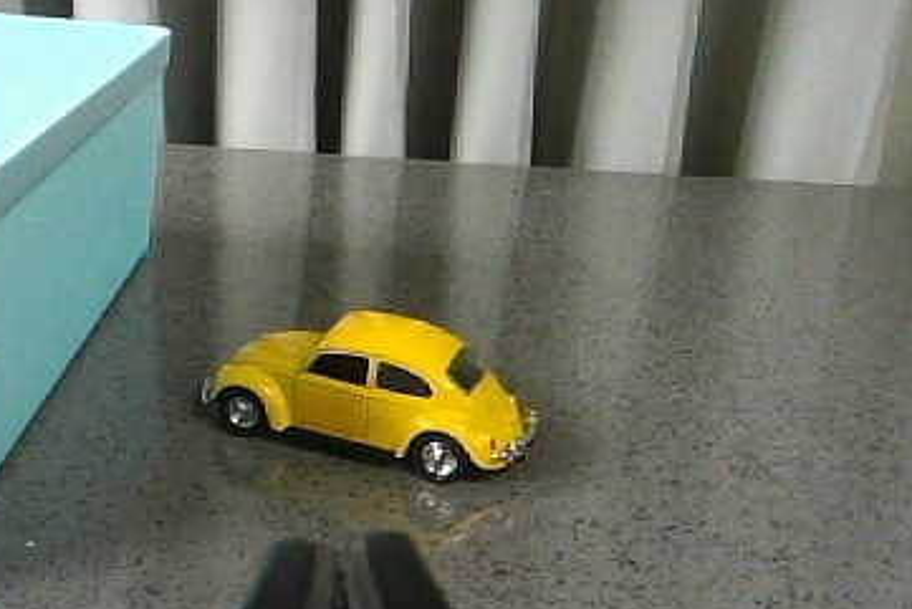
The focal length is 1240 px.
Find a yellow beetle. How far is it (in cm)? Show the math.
Position in the image: (387, 382)
Edges: (235, 354), (535, 426)
Size in the image = √((535 − 235)² + (426 − 354)²) = 309 px
True size ≈ 10.7 cm
Distance = focal length × true size ÷ size in the image = 1240 × 10.7 ÷ 309 = 42.9 cm
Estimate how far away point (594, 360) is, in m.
0.502
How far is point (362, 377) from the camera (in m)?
0.406
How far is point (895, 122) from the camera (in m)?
0.765
